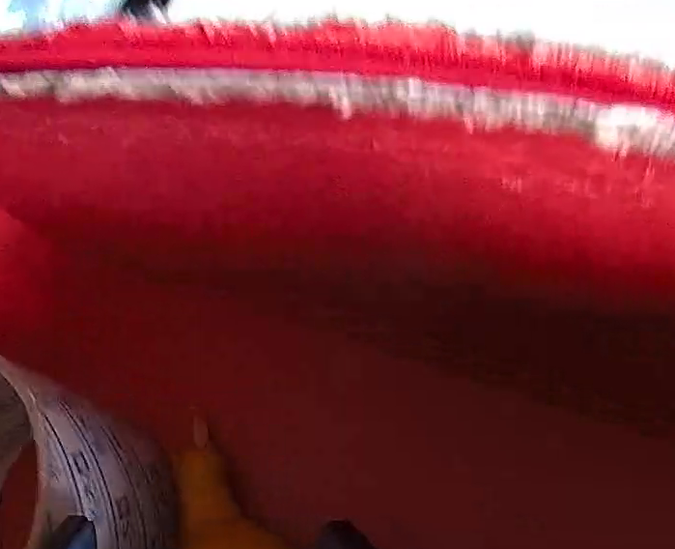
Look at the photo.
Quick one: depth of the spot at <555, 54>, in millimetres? 75 mm
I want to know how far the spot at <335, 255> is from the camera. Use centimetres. 14.3 cm
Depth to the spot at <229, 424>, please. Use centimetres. 21.1 cm
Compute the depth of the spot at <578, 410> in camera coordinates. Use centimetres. 17.6 cm
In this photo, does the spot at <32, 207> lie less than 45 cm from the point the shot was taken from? yes
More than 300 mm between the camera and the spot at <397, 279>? no
